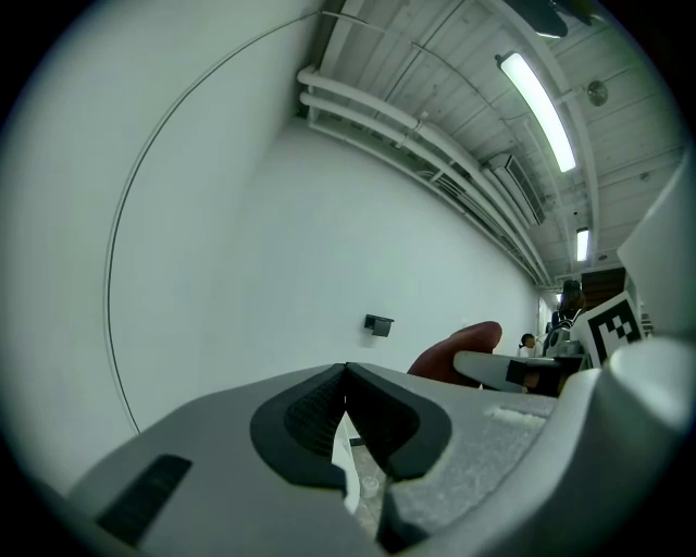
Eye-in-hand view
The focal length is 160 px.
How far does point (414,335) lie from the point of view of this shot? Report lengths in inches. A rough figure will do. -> 50in.
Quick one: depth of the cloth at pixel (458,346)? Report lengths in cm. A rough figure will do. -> 15cm.
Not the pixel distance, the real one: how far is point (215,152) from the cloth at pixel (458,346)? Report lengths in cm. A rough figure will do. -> 98cm.
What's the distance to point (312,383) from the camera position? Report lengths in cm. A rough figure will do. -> 8cm.
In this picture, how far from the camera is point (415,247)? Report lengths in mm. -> 1380mm.
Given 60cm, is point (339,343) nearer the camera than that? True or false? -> False.
